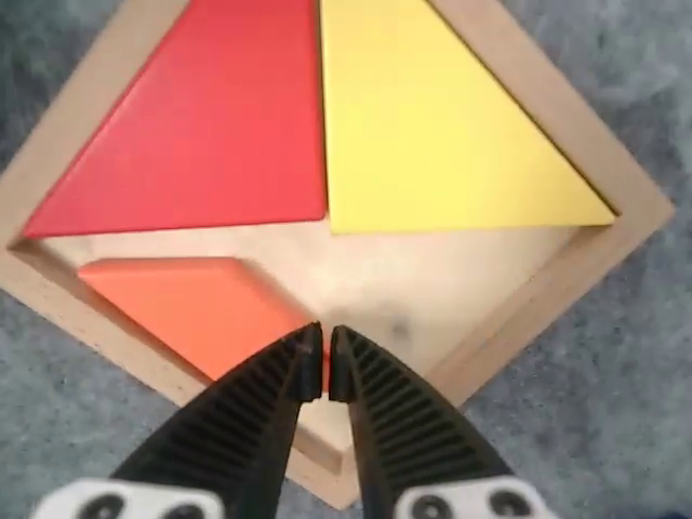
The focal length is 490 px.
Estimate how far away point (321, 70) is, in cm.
10.6
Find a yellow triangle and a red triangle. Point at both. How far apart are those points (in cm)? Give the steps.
Yellow triangle: pixel (433, 130), depth ≈ 10.8 cm
Red triangle: pixel (217, 142), depth ≈ 10.8 cm
Difference across the image ≈ 4.7 cm
Depth difference = 10.8 − 10.8 = 0.0 cm
Total distance = √(difference across the image² + depth difference²) = √(4.7² + 0.0²) = 4.7 cm
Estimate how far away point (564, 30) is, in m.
0.113
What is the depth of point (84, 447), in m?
0.142
